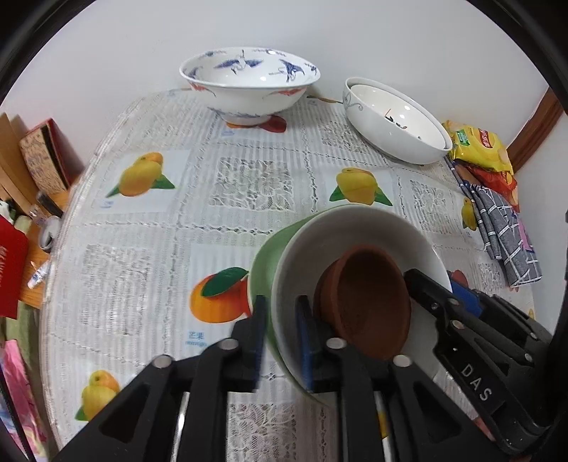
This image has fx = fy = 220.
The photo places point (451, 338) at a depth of 7.5 centimeters.
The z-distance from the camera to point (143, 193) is 19.1 centimeters.
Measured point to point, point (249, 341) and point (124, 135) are 32.3 centimeters apart.
